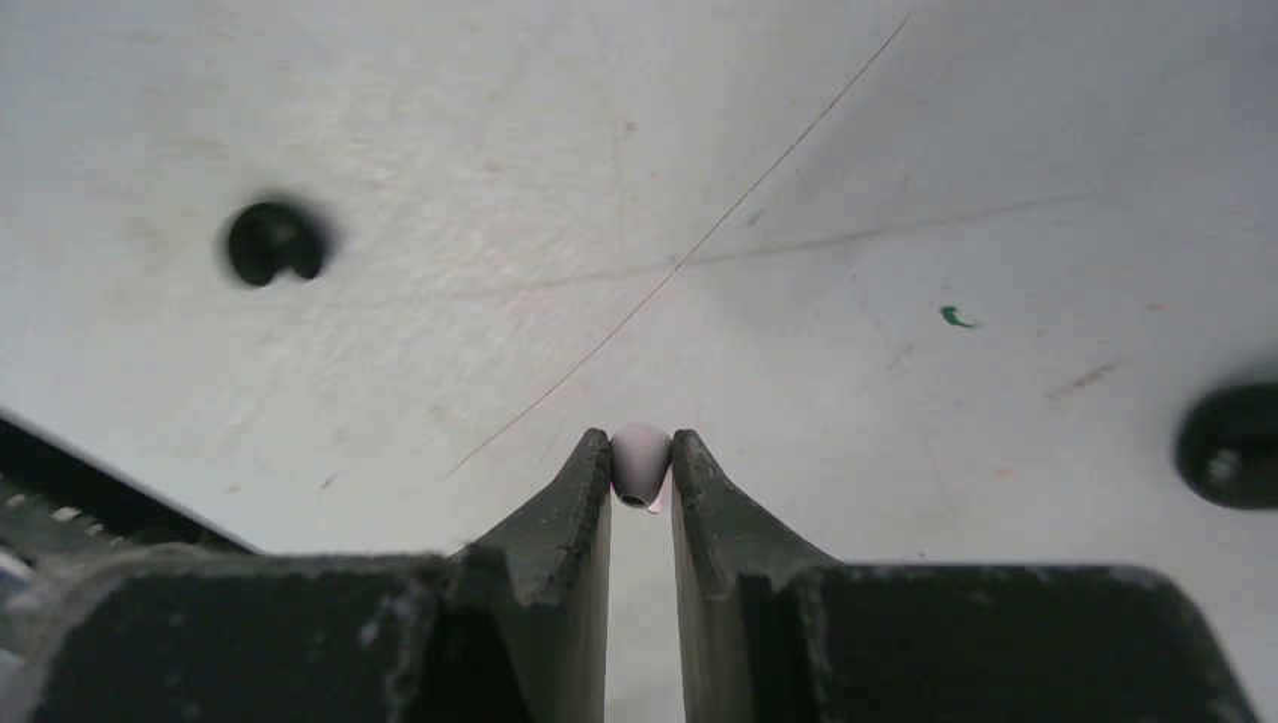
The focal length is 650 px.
i need the depth for the tabletop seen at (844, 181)
[centimetres] -> 16.2
If I'm looking through this camera, how far away is the white earbud seen at (641, 469)? [centimetres] -> 13.8
What does the black earbud seen at (275, 243) measure across? [centimetres] -> 2.6
I'd like the distance from the camera to the black earbud seen at (275, 243). [centimetres] -> 17.6
